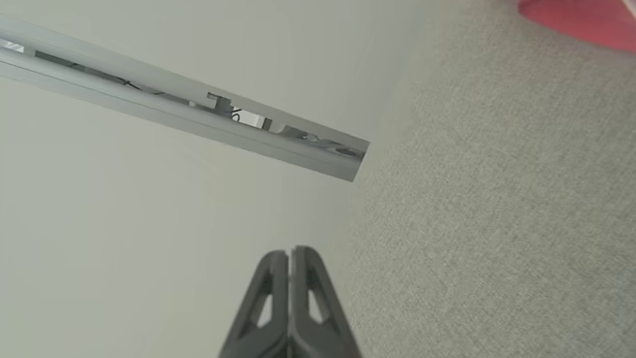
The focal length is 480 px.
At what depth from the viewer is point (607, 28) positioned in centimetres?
19.6

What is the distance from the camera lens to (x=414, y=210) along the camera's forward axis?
11.99 inches

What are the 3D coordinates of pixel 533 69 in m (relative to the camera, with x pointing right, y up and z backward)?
(0.103, 0.053, -0.237)

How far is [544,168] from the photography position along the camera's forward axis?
0.213 metres

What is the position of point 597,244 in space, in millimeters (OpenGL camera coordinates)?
(101, -24, -179)

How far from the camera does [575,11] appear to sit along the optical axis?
0.704ft

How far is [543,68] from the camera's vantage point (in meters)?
0.231

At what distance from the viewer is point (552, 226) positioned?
200 mm

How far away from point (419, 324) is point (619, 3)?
175 millimetres

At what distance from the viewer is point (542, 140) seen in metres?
0.219

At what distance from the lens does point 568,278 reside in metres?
0.186

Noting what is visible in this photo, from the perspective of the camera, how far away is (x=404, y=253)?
0.299 metres

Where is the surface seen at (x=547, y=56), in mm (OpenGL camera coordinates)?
(107, 57, -231)

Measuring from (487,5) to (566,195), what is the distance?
0.148 m
